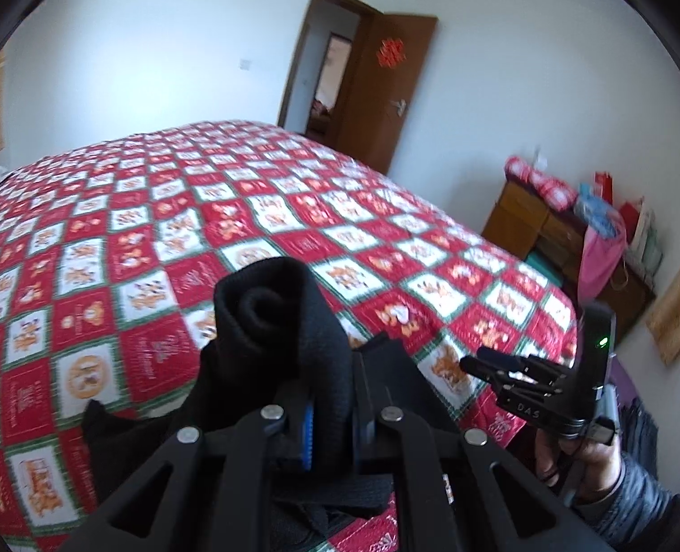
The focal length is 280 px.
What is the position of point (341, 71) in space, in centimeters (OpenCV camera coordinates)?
(4.4, -336.4, 357.7)

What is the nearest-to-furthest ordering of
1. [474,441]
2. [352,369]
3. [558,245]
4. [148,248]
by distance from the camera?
1. [474,441]
2. [352,369]
3. [148,248]
4. [558,245]

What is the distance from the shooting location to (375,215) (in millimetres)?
626

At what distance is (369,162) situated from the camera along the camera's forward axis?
2662 millimetres

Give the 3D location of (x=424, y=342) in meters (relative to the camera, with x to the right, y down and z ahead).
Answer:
(0.105, 0.081, 0.323)

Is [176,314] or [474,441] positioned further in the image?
[176,314]

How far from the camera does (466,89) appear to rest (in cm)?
173.9

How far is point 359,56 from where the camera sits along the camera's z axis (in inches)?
88.50

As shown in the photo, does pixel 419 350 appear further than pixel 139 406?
Yes

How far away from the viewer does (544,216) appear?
1210 millimetres

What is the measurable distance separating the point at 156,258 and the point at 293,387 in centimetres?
36.4

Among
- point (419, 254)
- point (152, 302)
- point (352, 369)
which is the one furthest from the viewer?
point (419, 254)

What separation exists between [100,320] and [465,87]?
8.559 feet

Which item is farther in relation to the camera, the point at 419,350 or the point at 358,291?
the point at 358,291

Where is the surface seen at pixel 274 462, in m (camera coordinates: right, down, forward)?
(-0.017, 0.050, 0.060)

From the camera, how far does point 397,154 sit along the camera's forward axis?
2.453 meters

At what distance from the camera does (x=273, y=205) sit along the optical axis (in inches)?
20.98

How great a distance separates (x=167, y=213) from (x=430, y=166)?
7.531ft

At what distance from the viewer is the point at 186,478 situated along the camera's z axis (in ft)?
0.145

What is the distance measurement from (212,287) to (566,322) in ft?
1.899

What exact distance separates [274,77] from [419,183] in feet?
5.444

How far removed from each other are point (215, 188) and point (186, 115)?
185.7 cm

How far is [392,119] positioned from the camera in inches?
90.02
